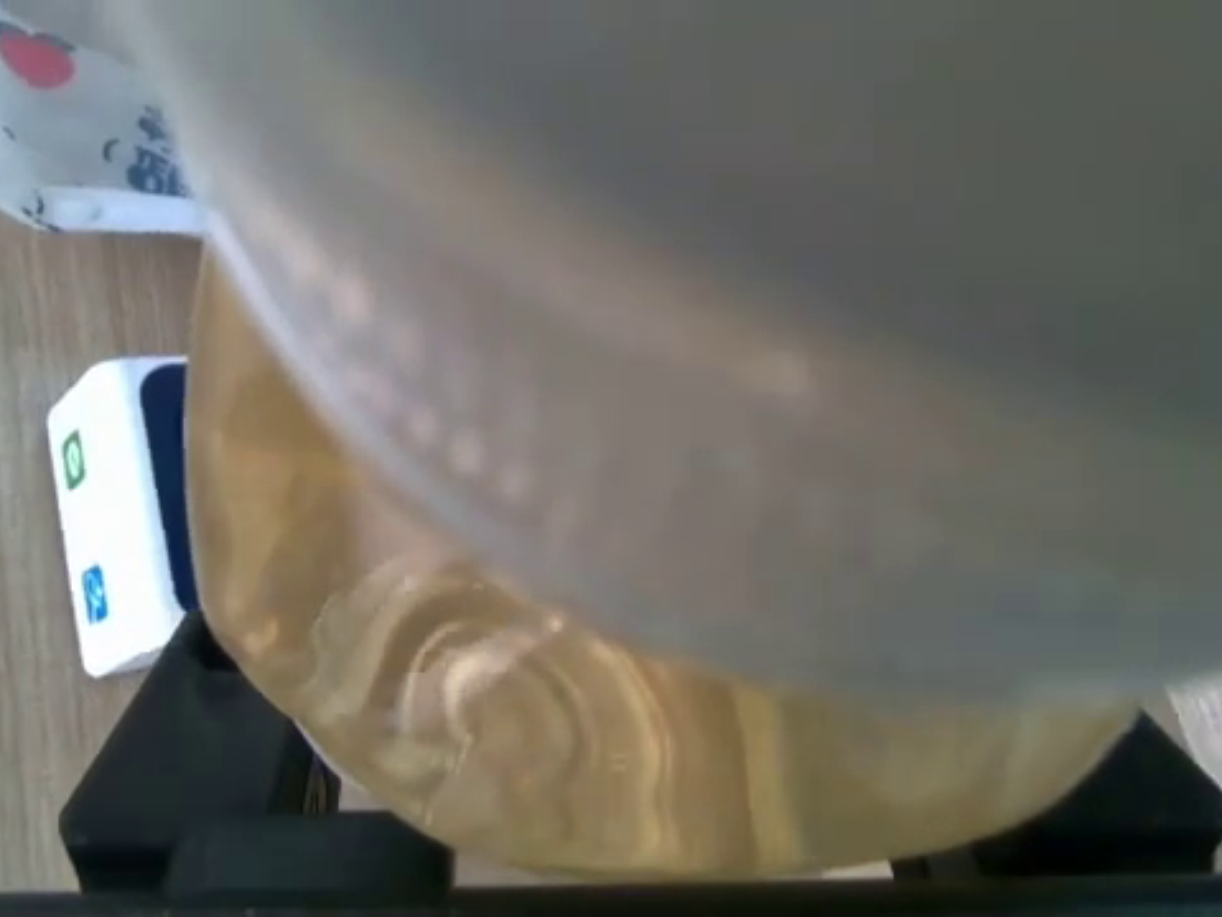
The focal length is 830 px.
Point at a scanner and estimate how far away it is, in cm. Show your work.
Position in the image: (110, 551)
Opposite edges: (114, 360), (128, 671)
Apparent size = sqrt((128 - 114)^2 + (671 - 360)^2) = 311 px
True size ≈ 9.7 cm
Depth = focal length * true size / apparent size = 830 * 9.7 / 311 = 25.9 cm
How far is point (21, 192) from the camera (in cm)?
27.3
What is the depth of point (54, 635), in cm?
27.5
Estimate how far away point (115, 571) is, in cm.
25.4
